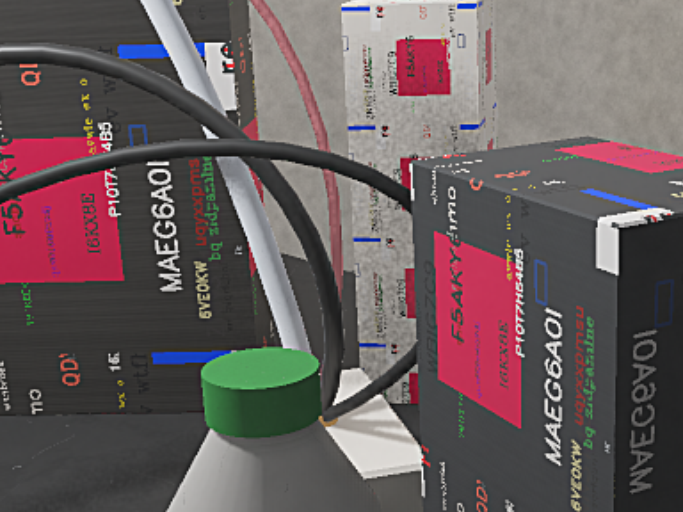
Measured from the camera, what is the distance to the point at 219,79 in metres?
0.592

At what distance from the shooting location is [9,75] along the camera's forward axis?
60.2cm

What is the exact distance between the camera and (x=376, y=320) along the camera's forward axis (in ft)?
2.051

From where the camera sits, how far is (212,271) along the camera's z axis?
0.618 m

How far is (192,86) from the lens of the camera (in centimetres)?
48.1

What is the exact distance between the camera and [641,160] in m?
0.343

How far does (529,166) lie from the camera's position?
34.4 cm

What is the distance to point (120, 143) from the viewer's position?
0.605m
